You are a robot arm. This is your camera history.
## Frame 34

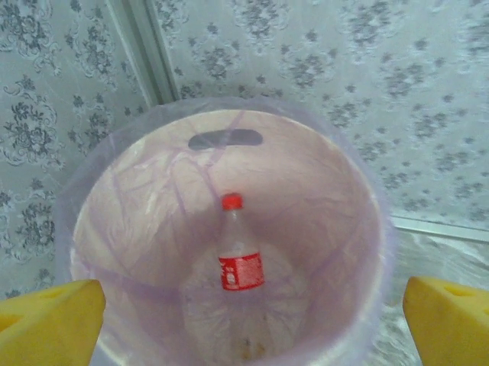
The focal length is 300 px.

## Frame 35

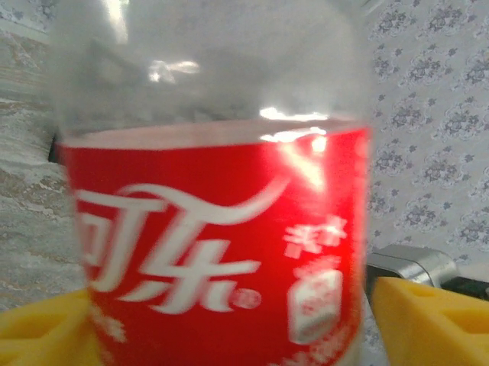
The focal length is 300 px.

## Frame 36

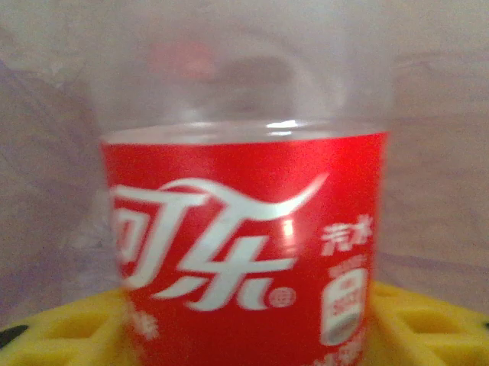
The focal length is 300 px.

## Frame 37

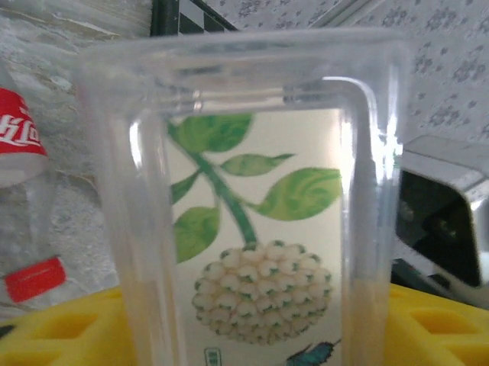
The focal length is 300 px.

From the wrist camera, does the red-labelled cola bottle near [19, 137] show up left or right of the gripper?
left
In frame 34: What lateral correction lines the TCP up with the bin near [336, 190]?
right: 9.0 centimetres
